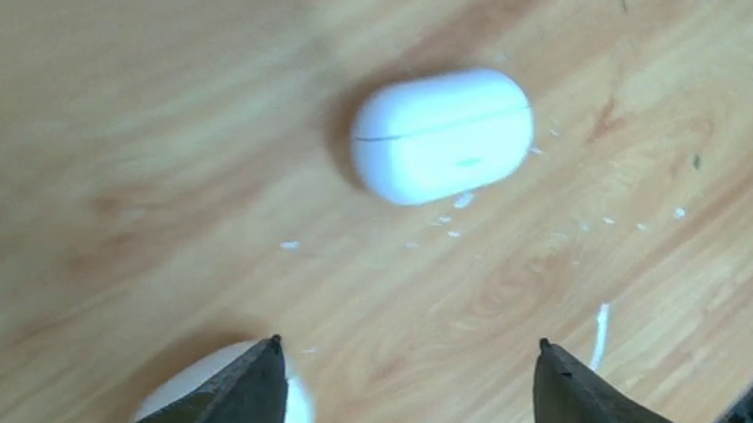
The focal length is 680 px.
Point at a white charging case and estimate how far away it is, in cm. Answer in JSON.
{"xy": [444, 128], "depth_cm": 21.7}
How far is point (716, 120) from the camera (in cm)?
32.0
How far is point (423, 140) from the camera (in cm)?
21.5
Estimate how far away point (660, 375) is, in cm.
34.9
